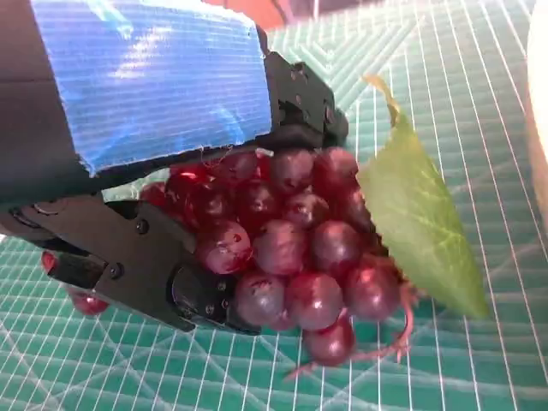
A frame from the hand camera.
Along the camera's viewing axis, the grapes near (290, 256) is 9.8 centimetres out.
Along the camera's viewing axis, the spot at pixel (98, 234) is 7.5 centimetres out.
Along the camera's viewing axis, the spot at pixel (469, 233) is 13.6 centimetres out.
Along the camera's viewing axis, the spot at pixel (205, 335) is 14.7 centimetres out.
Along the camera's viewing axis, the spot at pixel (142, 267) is 8.3 centimetres out.
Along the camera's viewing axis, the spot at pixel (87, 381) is 15.1 centimetres out.
